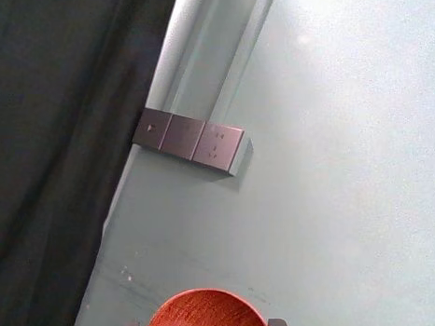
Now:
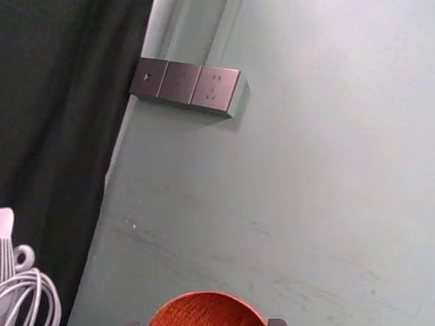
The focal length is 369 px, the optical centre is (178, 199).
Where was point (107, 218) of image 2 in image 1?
[103, 267]
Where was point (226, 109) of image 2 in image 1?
[227, 169]
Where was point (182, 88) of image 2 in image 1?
[185, 142]
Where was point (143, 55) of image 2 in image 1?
[147, 106]
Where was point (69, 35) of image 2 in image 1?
[74, 85]
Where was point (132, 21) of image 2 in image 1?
[137, 72]
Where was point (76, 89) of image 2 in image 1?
[78, 137]
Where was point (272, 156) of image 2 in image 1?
[272, 220]
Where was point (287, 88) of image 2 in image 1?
[291, 152]
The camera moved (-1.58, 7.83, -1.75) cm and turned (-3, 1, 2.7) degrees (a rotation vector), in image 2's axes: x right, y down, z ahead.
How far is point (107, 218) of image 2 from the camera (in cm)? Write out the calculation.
Same point in image 1: (103, 267)
Lens distortion: small
Without the rotation = (103, 267) rotated by (3, -1, -2.7) degrees = (100, 251)
Disparity in y = 251 − 218 = 33 px
Pixels from centre = 251 − 199 = 52 px
Depth = (focal length × move down − pixels from centre × move ahead) / disparity = (369 × 7.83 − 52 × (-1.75)) / 33 = (2889.27 − (-91)) / 33 = 2980.27 / 33 = 90.3 cm
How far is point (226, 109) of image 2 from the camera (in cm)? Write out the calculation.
Same point in image 1: (227, 169)
Lens distortion: small
Without the rotation = (227, 169) rotated by (3, -1, -2.7) degrees = (219, 147)
Disparity in y = 147 − 109 = 38 px
Pixels from centre = 147 − 199 = -52 px
Depth = (focal length × move down − pixels from centre × move ahead) / disparity = (369 × 7.83 − (-52) × (-1.75)) / 38 = (2889.27 − 91) / 38 = 2798.27 / 38 = 73.6 cm
